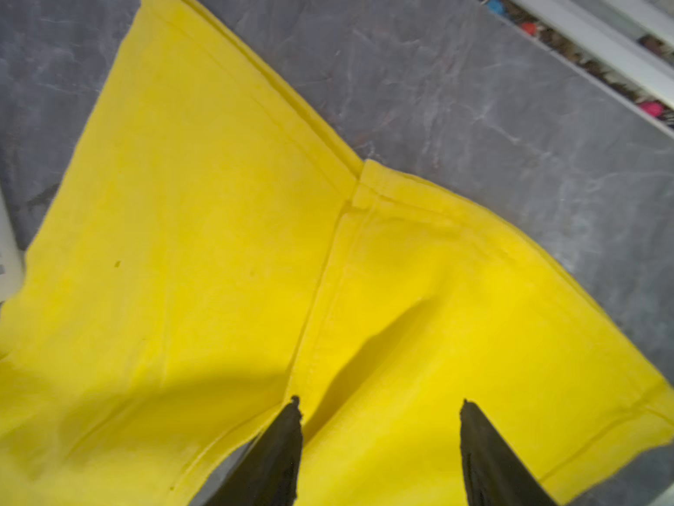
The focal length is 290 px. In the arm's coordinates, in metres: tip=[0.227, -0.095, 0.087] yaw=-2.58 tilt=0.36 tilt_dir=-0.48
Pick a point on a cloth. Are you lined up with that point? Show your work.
Cloth: pixel (246, 269)
Where the gripper would land: (401, 328)
Gap right in the picture: about -0.097 m
Gap up in the picture: about 0.028 m
Picture right, in the arm's axes = (cos(yaw), sin(yaw)) = (cos(-2.58), sin(-2.58)) = (-0.846, -0.533)
Picture up, in the arm's axes = (-sin(yaw), cos(yaw)) = (0.533, -0.846)
Move = gap right * picture right + gap up * picture up = -0.097 * (-0.846, -0.533) + 0.028 * (0.533, -0.846) = (0.097, 0.028) m
Goal = tip + move = (0.227, -0.095) + (0.097, 0.028) = (0.324, -0.067) m
Length of the move = sqrt(0.097^2 + 0.028^2) = 0.101 m
Lined up (within 0.02 m)? 0.101 >= 0.02, so no
